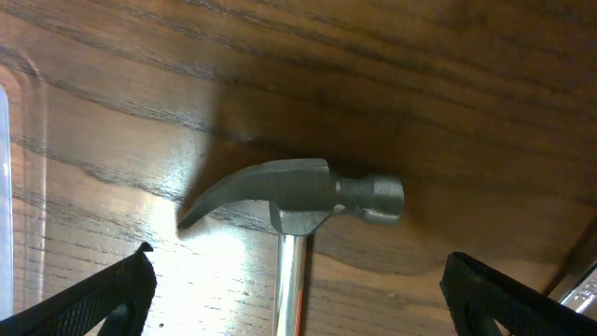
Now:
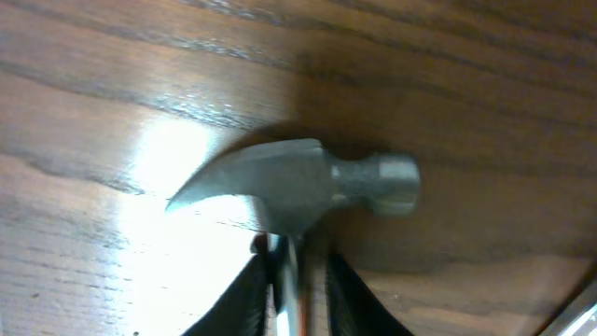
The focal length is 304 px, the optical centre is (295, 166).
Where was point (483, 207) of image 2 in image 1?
[466, 218]
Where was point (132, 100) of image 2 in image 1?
[178, 122]
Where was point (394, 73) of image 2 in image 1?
[392, 107]
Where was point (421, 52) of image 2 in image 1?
[414, 91]
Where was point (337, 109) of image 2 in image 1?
[346, 134]
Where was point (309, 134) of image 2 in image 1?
[319, 154]
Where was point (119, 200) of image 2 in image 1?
[158, 204]
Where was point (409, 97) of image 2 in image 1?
[404, 126]
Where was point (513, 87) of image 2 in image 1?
[488, 120]
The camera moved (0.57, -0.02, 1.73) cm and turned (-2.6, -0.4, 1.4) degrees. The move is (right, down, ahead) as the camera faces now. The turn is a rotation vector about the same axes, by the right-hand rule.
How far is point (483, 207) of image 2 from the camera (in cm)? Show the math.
Match in image 1: (466, 218)
Lens distortion: small
Corrected for the turn = (466, 218) rotated by (2.6, 0.4, -1.4) degrees = (469, 200)
Parallax in x = 469 - 483 = -14 px
Pixels from centre = 469 - 295 = 174 px
Depth = (focal length * move right - pixels from centre * move ahead) / parallax = (304 * 0.57 - 174 * 1.73) / (-14) = (173.28 - 301.02) / (-14) = -127.74 / (-14) = 9.1 cm
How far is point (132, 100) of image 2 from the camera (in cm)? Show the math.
Match in image 1: (178, 122)
Lens distortion: small
Corrected for the turn = (178, 122) rotated by (2.6, 0.4, -1.4) degrees = (178, 111)
Parallax in x = 178 - 132 = 46 px
Pixels from centre = 178 - 295 = -117 px
Depth = (focal length * move right - pixels from centre * move ahead) / parallax = (304 * 0.57 - (-117) * 1.73) / 46 = (173.28 - (-202.41)) / 46 = 375.69 / 46 = 8.2 cm
